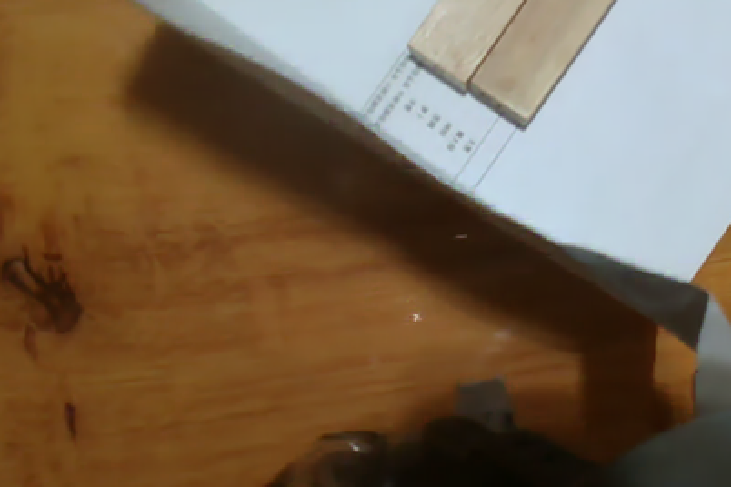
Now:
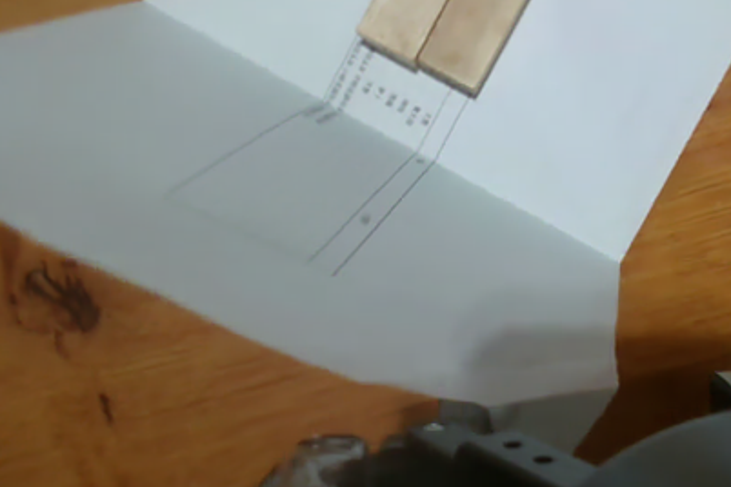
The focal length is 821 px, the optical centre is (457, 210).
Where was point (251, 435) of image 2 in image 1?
[231, 469]
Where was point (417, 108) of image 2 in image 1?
[460, 133]
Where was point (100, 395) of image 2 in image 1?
[67, 404]
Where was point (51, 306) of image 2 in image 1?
[27, 299]
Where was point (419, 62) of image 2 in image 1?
[470, 85]
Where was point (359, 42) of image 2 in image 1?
[406, 56]
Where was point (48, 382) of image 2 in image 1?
[9, 384]
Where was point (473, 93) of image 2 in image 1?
[523, 124]
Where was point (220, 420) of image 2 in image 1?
[199, 449]
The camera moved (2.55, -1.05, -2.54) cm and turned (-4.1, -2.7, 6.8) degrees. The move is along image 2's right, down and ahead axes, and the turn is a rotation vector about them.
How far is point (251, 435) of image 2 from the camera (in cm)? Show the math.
Same point in image 1: (231, 469)
Lens distortion: small
Corrected for the turn = (231, 469) rotated by (4.1, 2.7, -6.8) degrees = (304, 425)
Parallax in x = 304 - 251 = 53 px
Pixels from centre = 304 - 457 = -153 px
Depth = (focal length · move right - pixels from centre · move ahead) / parallax = (821 · 2.55 - (-153) · (-2.54)) / 53 = (2093.55 - 388.62) / 53 = 1704.93 / 53 = 32.2 cm
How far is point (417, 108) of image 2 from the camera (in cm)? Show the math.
Same point in image 1: (460, 133)
Lens distortion: small
Corrected for the turn = (460, 133) rotated by (4.1, 2.7, -6.8) degrees = (486, 71)
Parallax in x = 486 - 417 = 69 px
Pixels from centre = 486 - 457 = 29 px
Depth = (focal length · move right - pixels from centre · move ahead) / parallax = (821 · 2.55 - 29 · (-2.54)) / 69 = (2093.55 - (-73.66)) / 69 = 2167.21 / 69 = 31.4 cm
